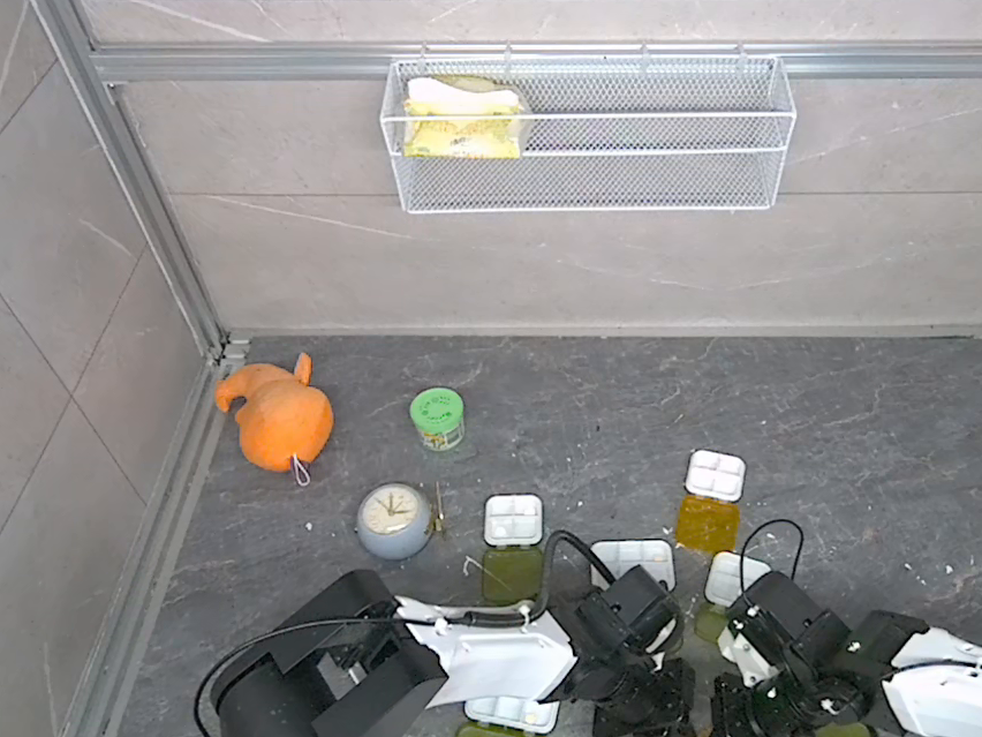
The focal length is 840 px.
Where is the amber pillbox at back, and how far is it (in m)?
(708, 516), 1.040 m
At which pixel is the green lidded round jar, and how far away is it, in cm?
(437, 413), 107.8 cm
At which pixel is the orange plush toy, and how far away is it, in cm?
(284, 419), 103.0 cm
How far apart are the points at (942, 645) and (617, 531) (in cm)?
47.5
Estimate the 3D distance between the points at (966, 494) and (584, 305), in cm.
56.7
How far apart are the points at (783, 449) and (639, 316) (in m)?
0.293
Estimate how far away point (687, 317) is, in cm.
124.6
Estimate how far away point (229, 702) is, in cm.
49.8
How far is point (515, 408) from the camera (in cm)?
114.8
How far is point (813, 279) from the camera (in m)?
1.204
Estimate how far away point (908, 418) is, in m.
1.140
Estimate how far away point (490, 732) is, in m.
0.865
